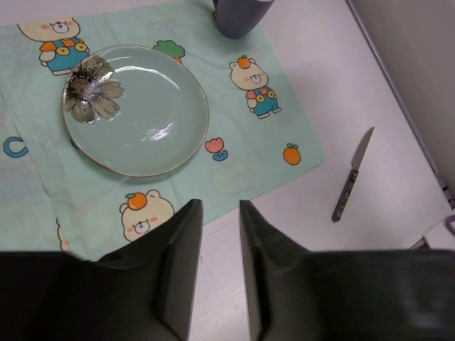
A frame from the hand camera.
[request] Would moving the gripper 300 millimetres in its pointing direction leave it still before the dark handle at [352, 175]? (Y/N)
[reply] N
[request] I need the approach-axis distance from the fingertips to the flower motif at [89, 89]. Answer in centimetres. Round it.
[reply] 25 centimetres
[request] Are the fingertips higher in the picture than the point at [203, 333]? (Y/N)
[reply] Y
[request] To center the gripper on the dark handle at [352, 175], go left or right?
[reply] right
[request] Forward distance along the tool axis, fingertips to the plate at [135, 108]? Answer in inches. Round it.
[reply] 10 inches
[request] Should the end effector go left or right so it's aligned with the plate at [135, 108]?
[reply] left
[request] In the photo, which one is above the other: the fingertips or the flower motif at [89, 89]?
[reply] the flower motif at [89, 89]
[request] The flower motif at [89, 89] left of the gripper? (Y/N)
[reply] Y
